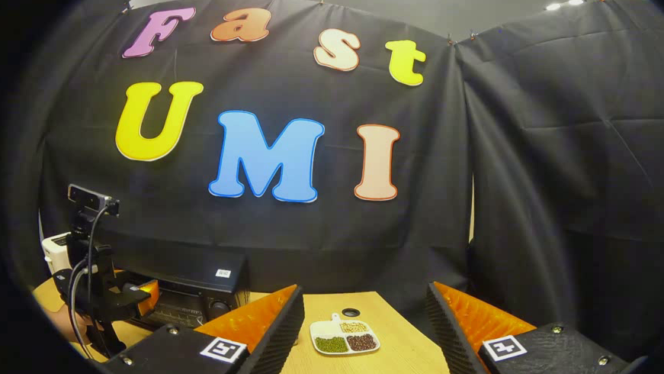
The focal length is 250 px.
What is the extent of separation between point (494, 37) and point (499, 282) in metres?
1.217

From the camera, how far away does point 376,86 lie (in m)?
0.875

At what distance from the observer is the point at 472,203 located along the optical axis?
864 mm

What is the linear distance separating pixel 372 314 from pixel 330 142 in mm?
634

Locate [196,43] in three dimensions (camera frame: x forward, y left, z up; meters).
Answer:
(0.694, 0.560, 0.626)

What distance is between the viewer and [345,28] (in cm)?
86.0

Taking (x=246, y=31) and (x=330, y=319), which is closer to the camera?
(x=330, y=319)

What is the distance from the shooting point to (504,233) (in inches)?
26.89

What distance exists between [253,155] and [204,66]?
44.2 centimetres

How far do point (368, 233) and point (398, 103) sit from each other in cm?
57.9

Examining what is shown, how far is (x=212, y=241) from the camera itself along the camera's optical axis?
2.334 ft

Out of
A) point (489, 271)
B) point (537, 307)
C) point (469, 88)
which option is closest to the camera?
point (537, 307)

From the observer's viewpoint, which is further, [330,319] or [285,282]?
[285,282]

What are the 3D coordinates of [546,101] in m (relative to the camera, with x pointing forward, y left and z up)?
(0.566, -0.746, 0.352)

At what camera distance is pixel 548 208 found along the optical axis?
1.877 ft

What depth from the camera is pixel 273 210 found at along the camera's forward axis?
762 mm

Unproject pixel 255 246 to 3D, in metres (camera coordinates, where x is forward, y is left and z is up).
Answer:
(0.741, 0.248, -0.215)

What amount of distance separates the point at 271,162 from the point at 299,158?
0.315ft

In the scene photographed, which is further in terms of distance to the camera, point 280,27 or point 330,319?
point 280,27

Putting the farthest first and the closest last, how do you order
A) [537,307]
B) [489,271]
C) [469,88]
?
[469,88]
[489,271]
[537,307]

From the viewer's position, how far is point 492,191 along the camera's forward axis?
74.7 centimetres

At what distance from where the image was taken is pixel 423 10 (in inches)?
41.40

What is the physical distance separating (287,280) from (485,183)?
0.810 m
